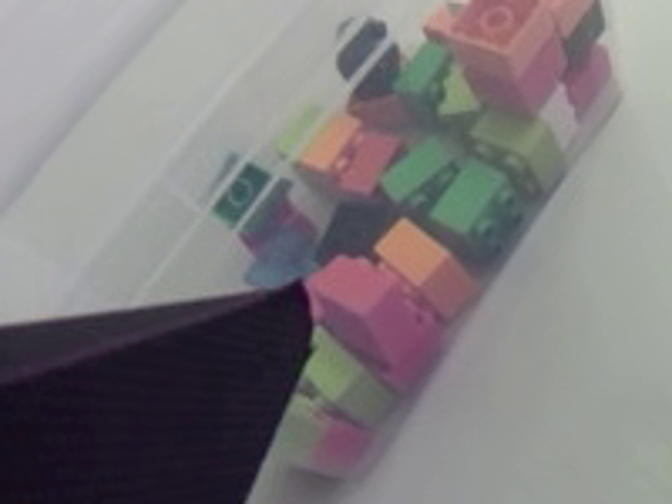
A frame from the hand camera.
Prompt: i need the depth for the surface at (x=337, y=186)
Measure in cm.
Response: 22.7

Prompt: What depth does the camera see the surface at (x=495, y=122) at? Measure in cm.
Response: 27.5

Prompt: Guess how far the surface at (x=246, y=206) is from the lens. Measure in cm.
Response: 20.3

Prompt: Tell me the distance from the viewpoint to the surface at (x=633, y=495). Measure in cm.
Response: 24.9

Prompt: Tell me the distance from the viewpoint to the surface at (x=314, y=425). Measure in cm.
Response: 27.4

